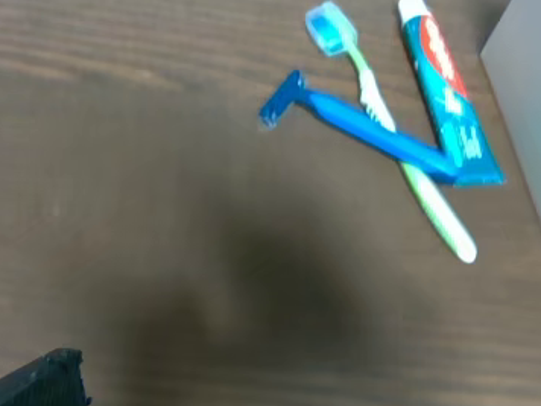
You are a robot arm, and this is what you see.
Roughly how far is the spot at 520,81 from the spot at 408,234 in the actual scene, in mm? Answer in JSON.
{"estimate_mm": 118}
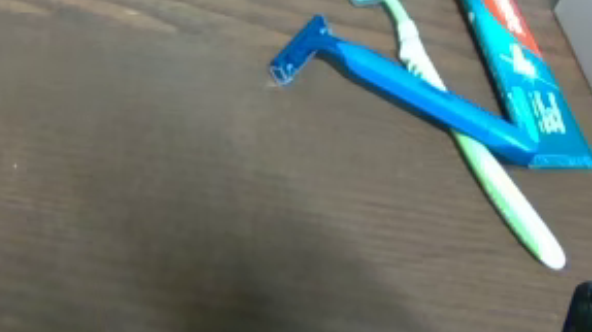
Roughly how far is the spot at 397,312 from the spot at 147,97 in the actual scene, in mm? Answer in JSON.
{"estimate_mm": 132}
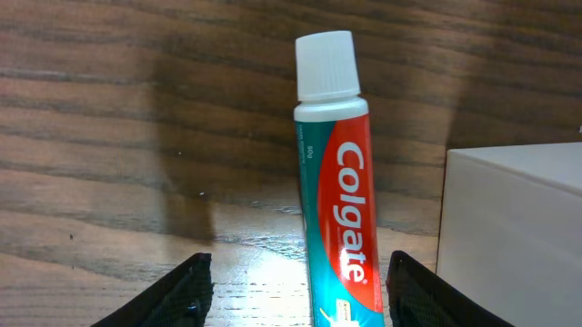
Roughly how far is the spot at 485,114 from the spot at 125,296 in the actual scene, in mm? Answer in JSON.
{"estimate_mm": 147}
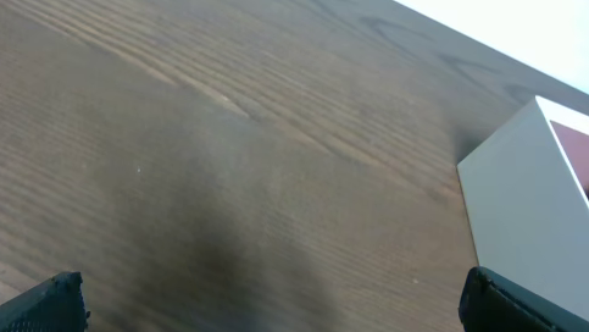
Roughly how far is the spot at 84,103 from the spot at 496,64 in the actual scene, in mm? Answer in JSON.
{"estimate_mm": 528}
